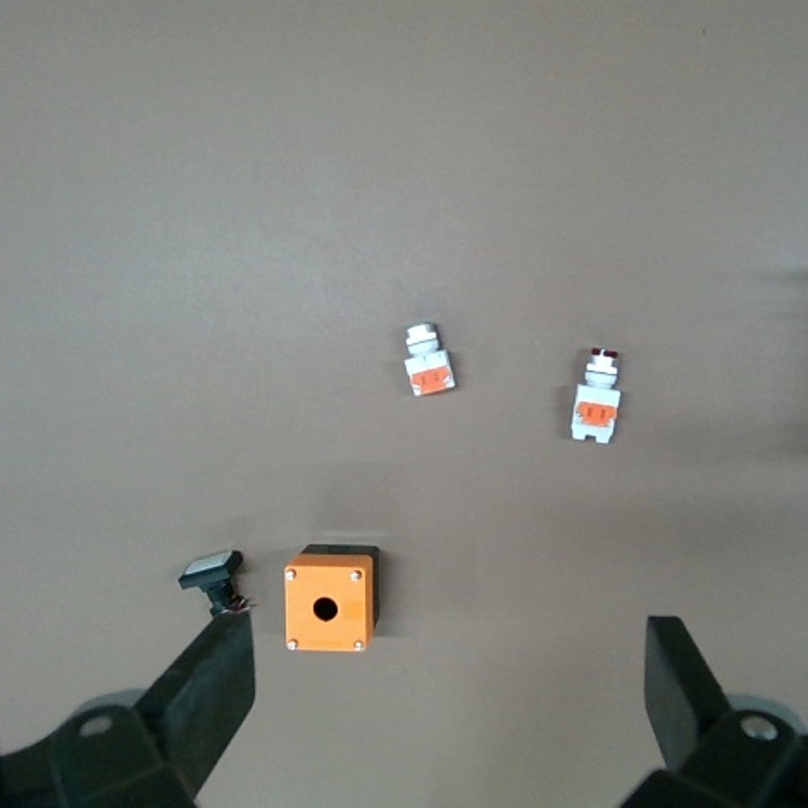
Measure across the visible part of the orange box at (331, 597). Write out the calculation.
Actual size ~ 7.8 cm
Opposite edges: (286, 597), (376, 597)
Apparent size = 376 - 286 = 90 px
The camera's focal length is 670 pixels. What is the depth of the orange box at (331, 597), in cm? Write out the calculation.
Distance from the camera = focal length * actual size / apparent size = 670 * 7.8 / 90 = 58.1 cm
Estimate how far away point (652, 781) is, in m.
0.086
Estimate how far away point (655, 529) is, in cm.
63.1
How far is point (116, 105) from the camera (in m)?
0.602
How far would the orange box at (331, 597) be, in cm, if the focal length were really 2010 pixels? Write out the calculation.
Distance from the camera = focal length * actual size / apparent size = 2010 * 7.8 / 90 = 174.2 cm
